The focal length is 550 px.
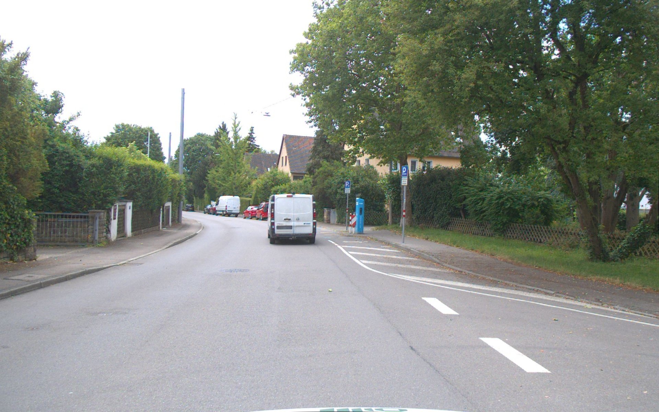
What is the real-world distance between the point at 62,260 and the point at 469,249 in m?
12.8

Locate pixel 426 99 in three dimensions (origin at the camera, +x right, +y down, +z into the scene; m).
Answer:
(2.54, -2.73, 15.34)

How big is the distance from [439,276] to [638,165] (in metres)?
5.74

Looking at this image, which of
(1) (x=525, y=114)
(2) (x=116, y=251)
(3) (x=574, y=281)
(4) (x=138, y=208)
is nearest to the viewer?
(3) (x=574, y=281)

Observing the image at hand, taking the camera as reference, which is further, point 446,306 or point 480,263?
point 480,263

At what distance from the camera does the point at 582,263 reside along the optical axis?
16238 millimetres

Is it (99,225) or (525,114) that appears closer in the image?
(525,114)

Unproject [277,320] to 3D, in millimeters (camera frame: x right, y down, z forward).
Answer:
(-788, 1529, 7545)

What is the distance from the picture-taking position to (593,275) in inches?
502

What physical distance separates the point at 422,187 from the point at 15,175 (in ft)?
76.3

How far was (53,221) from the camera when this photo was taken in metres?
18.0

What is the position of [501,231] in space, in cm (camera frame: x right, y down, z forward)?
(792, 129, 2625)

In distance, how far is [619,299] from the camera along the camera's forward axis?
33.7 ft

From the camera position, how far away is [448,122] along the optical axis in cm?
1691

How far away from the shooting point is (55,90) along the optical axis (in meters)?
19.6

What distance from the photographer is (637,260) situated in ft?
60.1

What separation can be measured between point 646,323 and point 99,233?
16.2 metres

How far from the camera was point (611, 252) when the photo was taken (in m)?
18.6

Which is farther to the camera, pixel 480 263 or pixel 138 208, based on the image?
pixel 138 208

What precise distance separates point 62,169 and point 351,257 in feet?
32.0

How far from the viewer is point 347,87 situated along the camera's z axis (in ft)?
96.2

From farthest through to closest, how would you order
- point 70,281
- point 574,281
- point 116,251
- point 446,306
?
point 116,251, point 574,281, point 70,281, point 446,306

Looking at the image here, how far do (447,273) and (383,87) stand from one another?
58.4 feet
